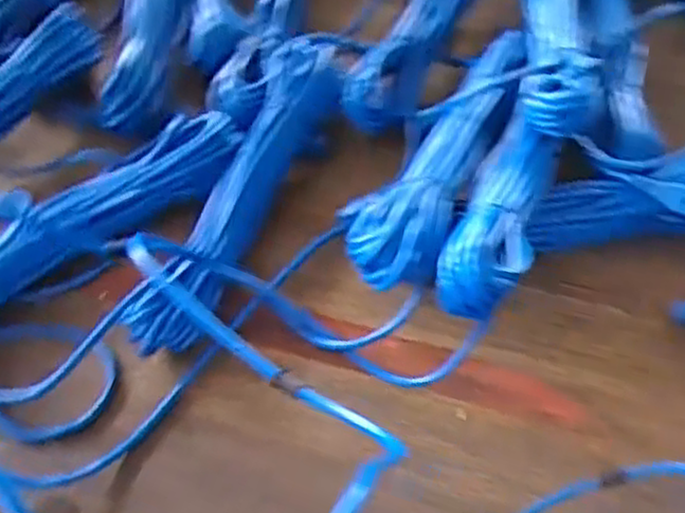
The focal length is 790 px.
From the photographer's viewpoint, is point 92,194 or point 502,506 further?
point 92,194

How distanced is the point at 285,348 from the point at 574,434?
261mm

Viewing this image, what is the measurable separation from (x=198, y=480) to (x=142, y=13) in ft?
1.753

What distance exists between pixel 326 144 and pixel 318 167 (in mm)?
26

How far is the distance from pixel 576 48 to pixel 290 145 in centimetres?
29.0

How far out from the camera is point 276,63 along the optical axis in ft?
2.792

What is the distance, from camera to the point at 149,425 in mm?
678

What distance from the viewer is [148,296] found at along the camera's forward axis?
2.243ft

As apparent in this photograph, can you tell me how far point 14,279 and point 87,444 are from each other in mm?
161

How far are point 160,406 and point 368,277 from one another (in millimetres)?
216

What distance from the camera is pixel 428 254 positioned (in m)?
0.631

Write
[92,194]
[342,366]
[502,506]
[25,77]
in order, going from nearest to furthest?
[502,506] < [342,366] < [92,194] < [25,77]

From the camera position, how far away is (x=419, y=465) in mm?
609

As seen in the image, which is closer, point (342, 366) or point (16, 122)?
point (342, 366)

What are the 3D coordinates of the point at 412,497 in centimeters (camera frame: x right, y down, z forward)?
(5.4, 18.8, 59.5)

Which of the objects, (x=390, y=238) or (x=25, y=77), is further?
(x=25, y=77)

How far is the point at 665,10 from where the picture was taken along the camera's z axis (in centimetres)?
88.2

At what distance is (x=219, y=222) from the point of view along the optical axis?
74.3 cm

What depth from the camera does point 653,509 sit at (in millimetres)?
578

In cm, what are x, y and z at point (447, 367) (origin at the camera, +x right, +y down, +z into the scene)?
(8.7, 9.3, 64.5)

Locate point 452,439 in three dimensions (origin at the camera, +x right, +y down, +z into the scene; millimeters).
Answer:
(89, 149, 623)

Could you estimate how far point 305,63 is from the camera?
0.838 metres

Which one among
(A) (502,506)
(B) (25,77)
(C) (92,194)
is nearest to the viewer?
(A) (502,506)
